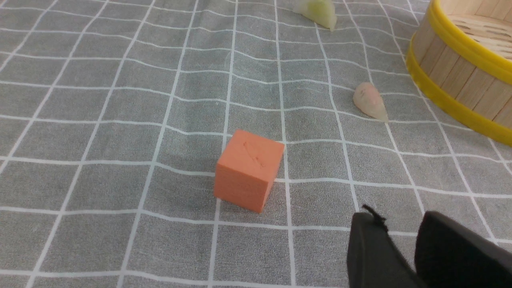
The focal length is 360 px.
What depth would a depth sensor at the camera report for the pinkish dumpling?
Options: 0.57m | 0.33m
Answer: 0.33m
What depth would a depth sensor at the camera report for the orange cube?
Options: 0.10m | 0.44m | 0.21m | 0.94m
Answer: 0.21m
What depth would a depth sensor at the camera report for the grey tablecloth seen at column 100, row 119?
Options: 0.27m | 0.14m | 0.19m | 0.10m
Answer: 0.27m
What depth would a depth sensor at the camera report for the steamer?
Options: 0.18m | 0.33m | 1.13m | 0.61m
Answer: 0.33m
